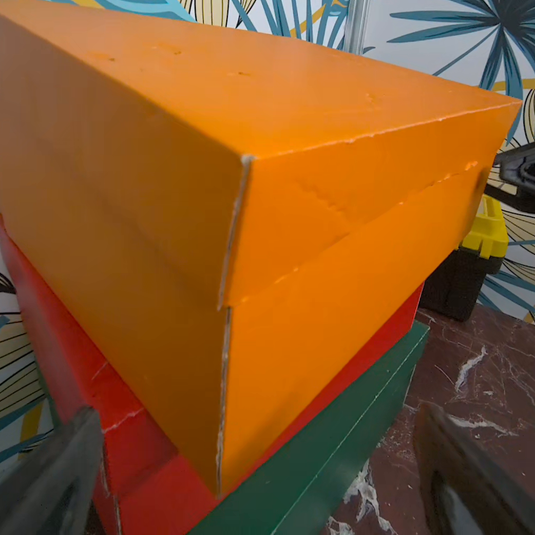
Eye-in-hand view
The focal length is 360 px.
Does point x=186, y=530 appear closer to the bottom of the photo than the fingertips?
yes

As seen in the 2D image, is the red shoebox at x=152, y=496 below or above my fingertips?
below

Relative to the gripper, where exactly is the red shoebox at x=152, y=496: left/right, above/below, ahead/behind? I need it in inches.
2.0 inches to the left, 4.3 inches down, 1.4 inches forward

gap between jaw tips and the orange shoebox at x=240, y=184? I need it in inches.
2.4 inches

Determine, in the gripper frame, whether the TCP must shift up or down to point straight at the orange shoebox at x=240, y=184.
up

